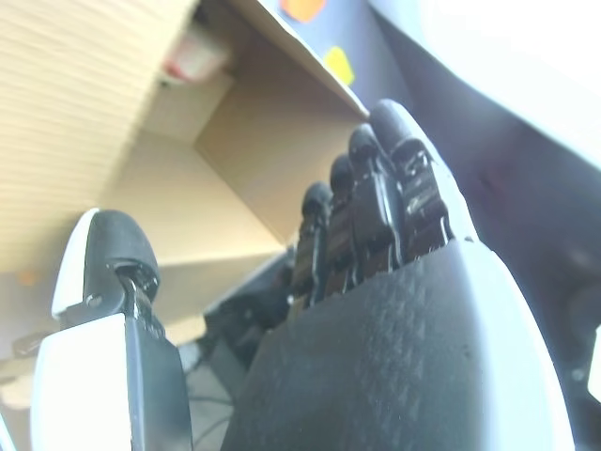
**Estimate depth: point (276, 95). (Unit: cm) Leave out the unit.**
34.6

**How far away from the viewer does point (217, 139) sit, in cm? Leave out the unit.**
37.8

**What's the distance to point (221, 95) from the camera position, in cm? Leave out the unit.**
37.6

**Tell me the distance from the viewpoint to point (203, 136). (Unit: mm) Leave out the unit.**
388

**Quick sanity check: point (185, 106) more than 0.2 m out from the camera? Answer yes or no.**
Yes.

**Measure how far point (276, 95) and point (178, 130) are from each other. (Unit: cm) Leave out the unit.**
12.7

